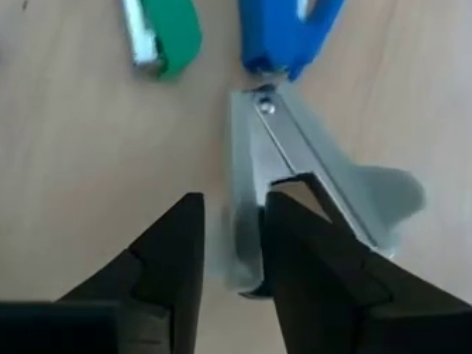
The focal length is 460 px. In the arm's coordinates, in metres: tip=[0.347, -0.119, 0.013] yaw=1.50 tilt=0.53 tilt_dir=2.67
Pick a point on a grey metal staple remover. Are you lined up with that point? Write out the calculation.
Grey metal staple remover: pixel (306, 174)
Going straight down, the gripper lands at: (229, 212)
Error right in the image ≈ 0.021 m
Error up in the image ≈ 0.010 m
Image right, in the arm's axes = (cos(yaw), sin(yaw)) = (cos(1.50), sin(1.50)) = (0.071, 0.997)
Image up, in the arm's axes = (-sin(yaw), cos(yaw)) = (-0.997, 0.071)
Move = error right × image right + error up × image up = 0.021 × (0.071, 0.997) + 0.010 × (-0.997, 0.071) = (-0.008, 0.022) m
Goal = tip + move = (0.347, -0.119) + (-0.008, 0.022) = (0.339, -0.097) m
Length of the move = √((-0.008)² + 0.022²) = 0.023 m
Lined up (within 0.02 m)? 0.023 ≥ 0.02, so no
